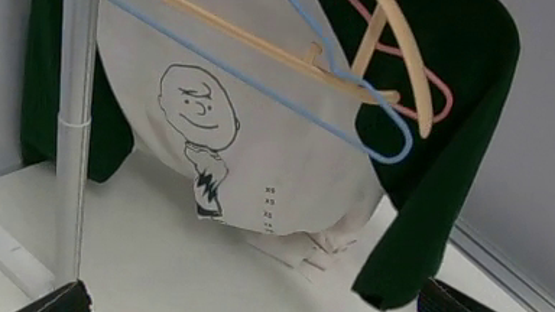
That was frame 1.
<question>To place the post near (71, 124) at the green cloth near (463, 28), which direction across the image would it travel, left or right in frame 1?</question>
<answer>Right.</answer>
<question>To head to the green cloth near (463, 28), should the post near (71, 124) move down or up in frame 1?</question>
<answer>Up.</answer>
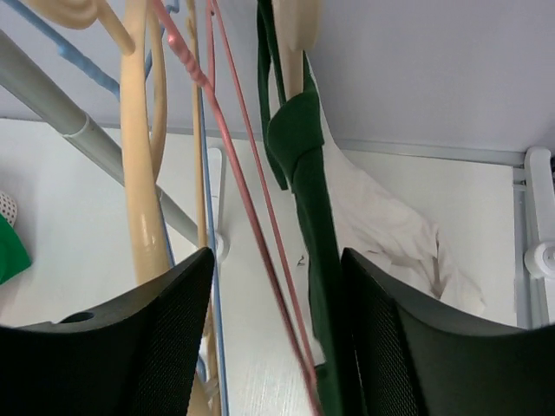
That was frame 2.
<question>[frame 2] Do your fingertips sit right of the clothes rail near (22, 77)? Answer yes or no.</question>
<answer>Yes.</answer>
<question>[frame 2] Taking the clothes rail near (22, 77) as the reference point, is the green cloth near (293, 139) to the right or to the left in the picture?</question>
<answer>Right.</answer>
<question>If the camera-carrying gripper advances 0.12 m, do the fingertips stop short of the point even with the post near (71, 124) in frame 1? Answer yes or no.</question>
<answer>Yes.</answer>
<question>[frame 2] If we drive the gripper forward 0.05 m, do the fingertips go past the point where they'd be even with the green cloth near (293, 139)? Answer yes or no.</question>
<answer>Yes.</answer>
